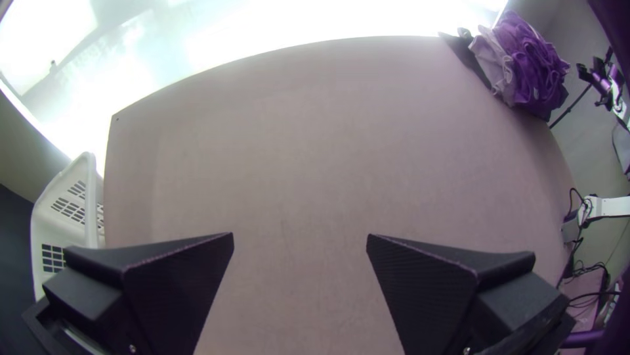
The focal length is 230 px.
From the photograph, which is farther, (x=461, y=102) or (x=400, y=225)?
(x=461, y=102)

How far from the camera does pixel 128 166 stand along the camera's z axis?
0.31 metres

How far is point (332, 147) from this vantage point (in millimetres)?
324

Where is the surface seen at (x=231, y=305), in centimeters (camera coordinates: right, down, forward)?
(-8.3, 15.0, 23.9)

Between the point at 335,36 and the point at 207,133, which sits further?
the point at 335,36

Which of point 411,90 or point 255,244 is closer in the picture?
point 255,244

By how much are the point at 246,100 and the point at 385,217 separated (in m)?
0.28

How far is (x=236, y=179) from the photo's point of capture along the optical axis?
303mm

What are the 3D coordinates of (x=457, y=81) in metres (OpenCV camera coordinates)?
(0.378, -0.238, 0.404)

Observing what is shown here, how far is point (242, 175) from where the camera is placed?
306 millimetres

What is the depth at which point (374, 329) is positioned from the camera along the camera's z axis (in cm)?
22.6

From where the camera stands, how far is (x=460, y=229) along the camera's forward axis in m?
0.27

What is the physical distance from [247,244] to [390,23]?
2.189 ft

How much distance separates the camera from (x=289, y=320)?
9.18 inches

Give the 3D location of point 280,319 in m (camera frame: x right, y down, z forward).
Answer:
(-0.022, 0.164, 0.233)

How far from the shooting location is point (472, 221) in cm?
27.7

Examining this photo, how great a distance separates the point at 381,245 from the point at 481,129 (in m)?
0.45

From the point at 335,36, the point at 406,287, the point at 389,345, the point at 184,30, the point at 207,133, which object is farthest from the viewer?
the point at 335,36

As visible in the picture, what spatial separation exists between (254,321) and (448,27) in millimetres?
971

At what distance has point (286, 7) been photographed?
0.42 metres

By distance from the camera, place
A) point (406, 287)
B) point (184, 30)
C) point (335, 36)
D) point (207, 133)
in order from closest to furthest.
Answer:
1. point (406, 287)
2. point (207, 133)
3. point (184, 30)
4. point (335, 36)

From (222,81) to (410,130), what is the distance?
348 millimetres

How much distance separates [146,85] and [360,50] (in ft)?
1.75
